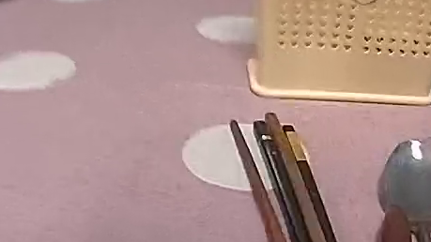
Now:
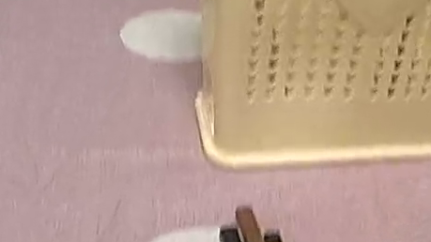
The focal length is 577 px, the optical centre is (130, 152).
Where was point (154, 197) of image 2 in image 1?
[215, 107]
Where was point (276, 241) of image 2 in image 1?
[290, 129]
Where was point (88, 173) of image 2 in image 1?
[171, 94]
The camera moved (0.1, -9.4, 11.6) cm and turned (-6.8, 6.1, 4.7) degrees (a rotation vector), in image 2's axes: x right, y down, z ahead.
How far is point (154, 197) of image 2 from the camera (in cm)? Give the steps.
Same point in image 1: (215, 107)
Lens distortion: small
Without the rotation = (215, 107) rotated by (6.8, -6.1, -4.7) degrees = (147, 34)
Parallax in y = 34 - 197 = -163 px
Pixels from centre = 34 - 152 = -118 px
Depth = (focal length * move down - pixels from centre * move ahead) / parallax = (577 * (-9.4) - (-118) * 11.6) / (-163) = (-5423.8 - (-1368.8)) / (-163) = -4055 / (-163) = 24.9 cm
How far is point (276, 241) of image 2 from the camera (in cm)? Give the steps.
Same point in image 1: (290, 129)
Lens distortion: too large to triangulate
Depth: about 22.1 cm
